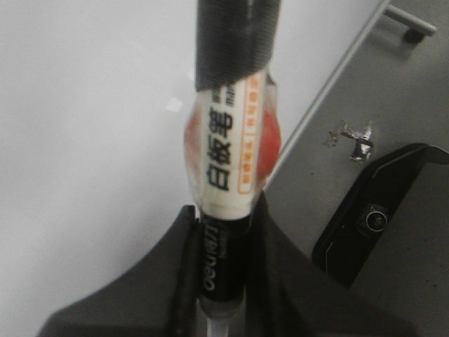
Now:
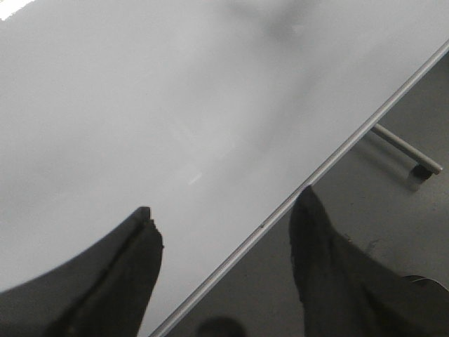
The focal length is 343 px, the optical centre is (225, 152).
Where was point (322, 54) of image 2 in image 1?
out of view
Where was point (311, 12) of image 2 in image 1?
out of view
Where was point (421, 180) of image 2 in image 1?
[413, 45]
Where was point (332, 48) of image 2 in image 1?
out of view
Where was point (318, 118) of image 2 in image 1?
[315, 33]
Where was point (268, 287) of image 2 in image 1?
[275, 186]
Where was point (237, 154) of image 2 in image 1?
hidden
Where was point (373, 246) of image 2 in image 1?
[370, 124]
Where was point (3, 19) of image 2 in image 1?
out of view
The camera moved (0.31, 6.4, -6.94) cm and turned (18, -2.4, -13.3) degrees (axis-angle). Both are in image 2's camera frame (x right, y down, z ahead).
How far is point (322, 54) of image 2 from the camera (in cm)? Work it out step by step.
In image 1: out of view, so can't triangulate
Estimated depth: about 42.6 cm
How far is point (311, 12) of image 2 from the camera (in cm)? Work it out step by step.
In image 1: out of view, so can't triangulate
Estimated depth: about 39.8 cm
